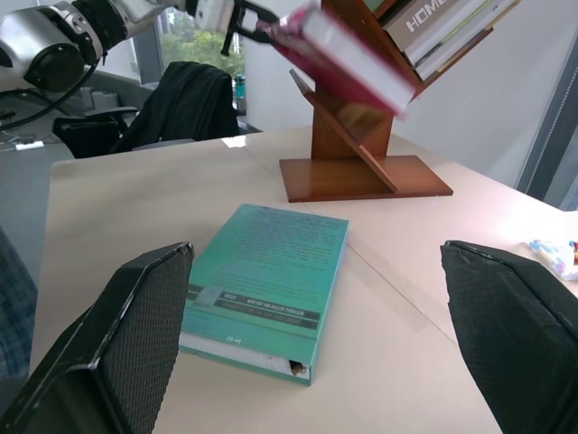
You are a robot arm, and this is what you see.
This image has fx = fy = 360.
Input: Depth reading at the spot at pixel x=564, y=149? Answer in a sentence.
Output: It's roughly 36.6 inches from the lens.
Input: Quick one: depth of the spot at pixel x=399, y=68? Tell me briefly.
Output: Maybe 20.7 inches.
Input: Which one is closer to the lens, the spot at pixel x=301, y=371 or the spot at pixel x=549, y=150, in this image? Answer in a sentence.
Output: The closer one is the spot at pixel x=301, y=371.
Input: Can you tell how far the spot at pixel x=541, y=269 is from the camera? Tell me briefly.
Output: Maybe 2.9 inches.
Input: how far between the spot at pixel x=98, y=306 and the spot at pixel x=301, y=371
Tell me briefly.
Output: Around 11.1 inches.
Input: i need the depth for the spot at pixel x=98, y=306
Tell me briefly.
Output: Around 2.6 inches.
Input: Tell me the distance from the camera to the spot at pixel x=513, y=380. Tell me briefly.
Output: 2.7 inches.
